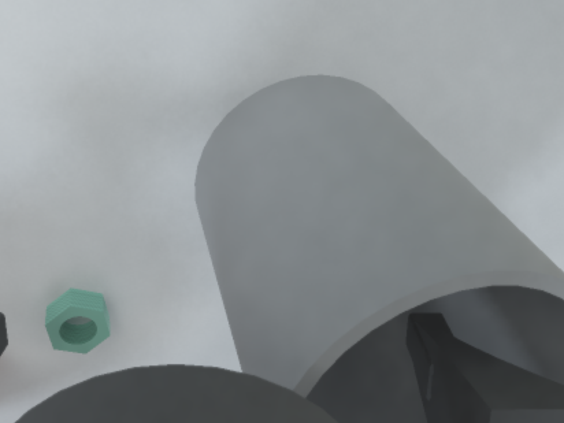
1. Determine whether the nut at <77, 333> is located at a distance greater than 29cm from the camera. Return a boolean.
False
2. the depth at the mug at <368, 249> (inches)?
It's about 4.3in away.
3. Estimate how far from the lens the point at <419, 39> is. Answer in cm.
17.5cm.
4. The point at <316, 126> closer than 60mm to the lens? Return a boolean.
False
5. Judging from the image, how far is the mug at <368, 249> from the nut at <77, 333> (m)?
That's roughly 0.116m.
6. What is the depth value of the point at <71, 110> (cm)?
16.1cm or so.
